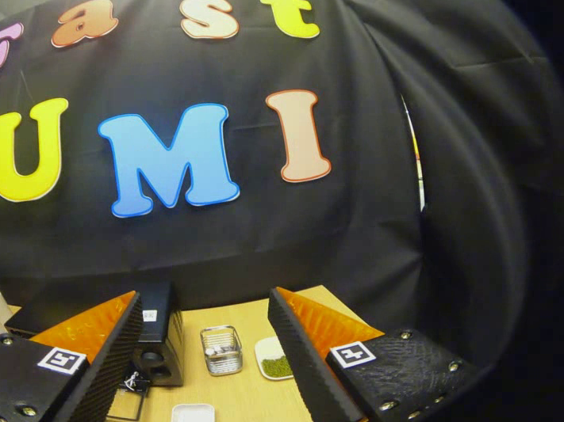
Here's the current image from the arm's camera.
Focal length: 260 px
**Which one is less deep in the scene, point (315, 260) or point (197, 247)?**
Point (197, 247)

**For this image, determine the depth of point (216, 157). (in m)**
~0.622 m

**Work out how far point (259, 227) is from the camera's viewpoint. (in m)**
~0.695 m

**How much more distant from the viewpoint is point (375, 316) than point (69, 273)? (in m)**
~0.290 m

**distance camera point (211, 5)
(in m)**
~0.539 m

**If I drew a straight line from point (216, 157) to point (211, 5), how long would it be? (in m)**
~0.599 m

